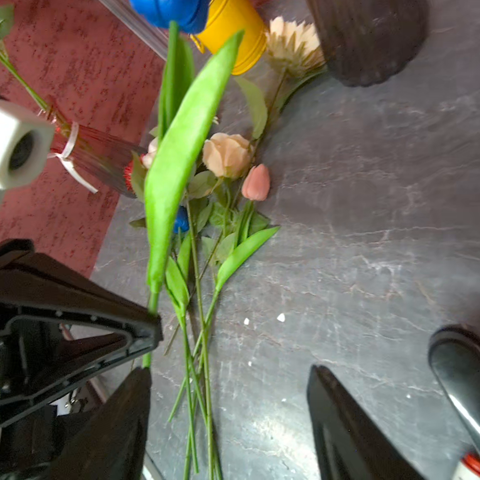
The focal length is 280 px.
Which way to the pink tulip at (256,183) from the tool tip, left or right?
Right

Determine if the end effector, advanced 0.38 m along its pointing direction, would still be short of the pink tulip at (256,183). Write 1 for yes and 0 for no.
0

